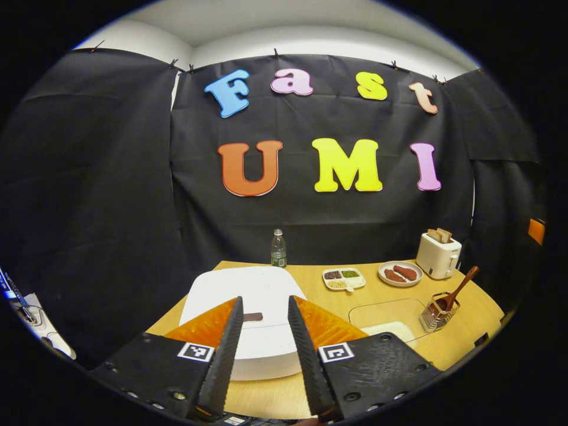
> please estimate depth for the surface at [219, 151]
35.3 inches
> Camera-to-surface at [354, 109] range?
32.8 inches
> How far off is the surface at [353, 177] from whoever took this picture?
35.0 inches
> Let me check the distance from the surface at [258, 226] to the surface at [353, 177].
22.0 inches
